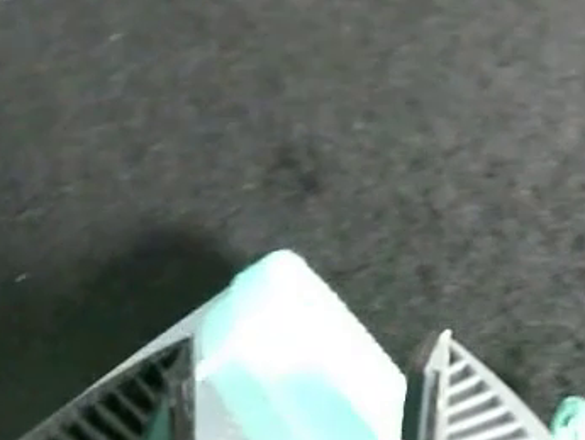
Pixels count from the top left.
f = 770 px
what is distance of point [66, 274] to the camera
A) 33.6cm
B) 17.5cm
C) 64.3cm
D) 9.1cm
B)
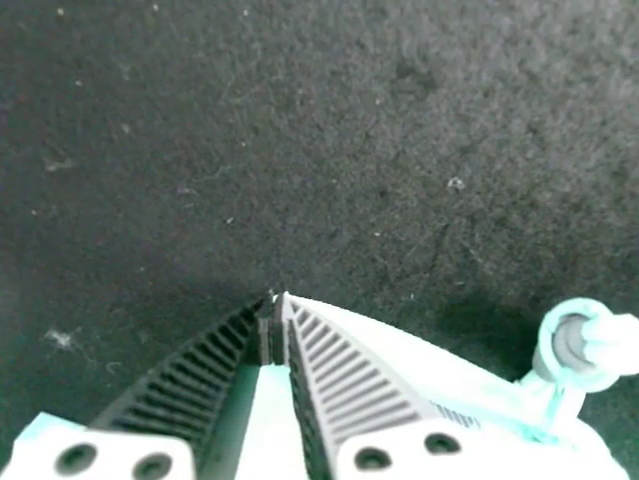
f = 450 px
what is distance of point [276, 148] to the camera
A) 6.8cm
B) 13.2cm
B)
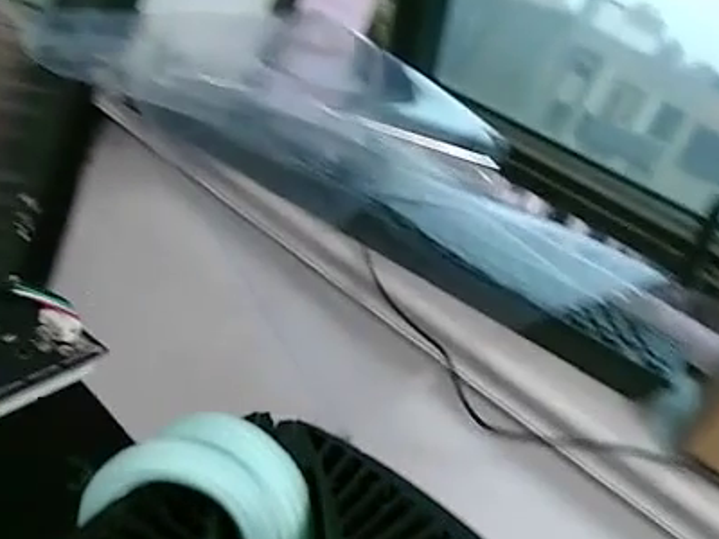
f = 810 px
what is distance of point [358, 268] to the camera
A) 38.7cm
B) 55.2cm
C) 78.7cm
B)
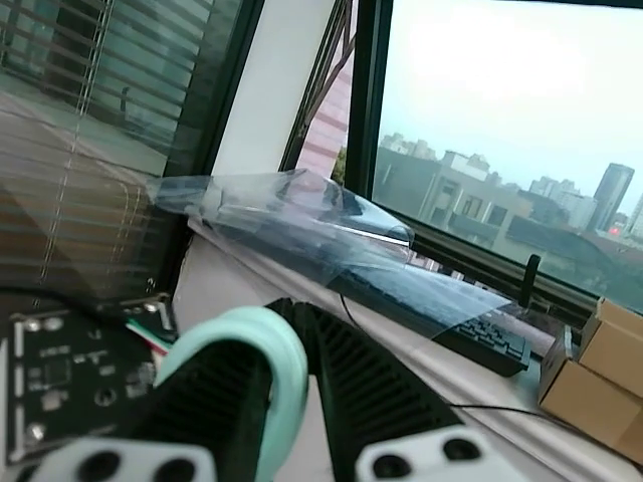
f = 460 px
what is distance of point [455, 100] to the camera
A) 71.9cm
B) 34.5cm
A)
